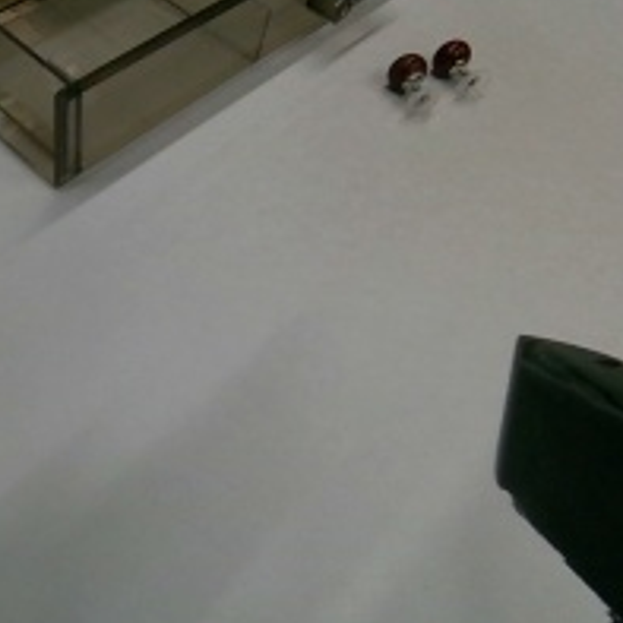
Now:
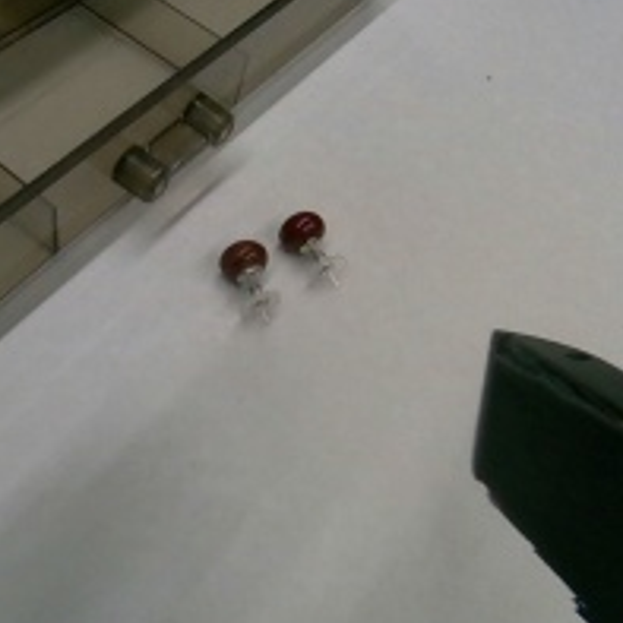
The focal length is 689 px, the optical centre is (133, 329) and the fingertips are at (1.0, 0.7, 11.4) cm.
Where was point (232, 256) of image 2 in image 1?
[400, 65]
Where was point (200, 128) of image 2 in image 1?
out of view
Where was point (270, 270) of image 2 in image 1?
[428, 81]
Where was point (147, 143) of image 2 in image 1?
out of view
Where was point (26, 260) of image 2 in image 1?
[231, 66]
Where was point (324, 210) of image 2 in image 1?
[471, 40]
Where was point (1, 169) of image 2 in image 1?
out of view
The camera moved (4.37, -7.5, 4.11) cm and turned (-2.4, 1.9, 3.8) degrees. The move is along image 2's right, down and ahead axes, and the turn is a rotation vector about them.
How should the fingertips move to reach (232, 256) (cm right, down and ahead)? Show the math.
Match in image 1: (400, 65)
Lens distortion: small
With the camera's turn undone = (400, 65) rotated by (2.4, -1.9, -3.8) degrees = (359, 18)
Parallax in y = 18 - 256 = -238 px
Pixels from centre = 18 - 329 = -311 px
Depth = (focal length × move down - pixels from centre × move ahead) / parallax = (689 × (-7.5) - (-311) × 4.11) / (-238) = (-5167.5 - (-1278.21)) / (-238) = -3889.29 / (-238) = 16.3 cm
Right of the camera = (x - centre x) × depth / focal length = (232 - 133) × 16.3 / 689 = 2.3 cm
Down from the camera = (y - centre y) × depth / focal length = (256 - 329) × 16.3 / 689 = -1.7 cm
Offset = (right, down, depth) - fingertips = (2.3, -1.7, 16.3) - (1.0, 0.7, 11.4) = (1.3, -2.4, 4.9) cm
Between the fingers? no
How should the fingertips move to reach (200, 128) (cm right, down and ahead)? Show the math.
Match in image 1: out of view, so can't triangulate
Depth by eye ≈ 16.8 cm
Right of the camera = (x - centre x) × depth / focal length = (200 - 133) × 16.8 / 689 = 1.6 cm
Down from the camera = (y - centre y) × depth / focal length = (128 - 329) × 16.8 / 689 = -4.9 cm
Offset = (right, down, depth) - fingertips = (1.6, -4.9, 16.8) - (1.0, 0.7, 11.4) = (0.6, -5.6, 5.4) cm
Between the fingers? no
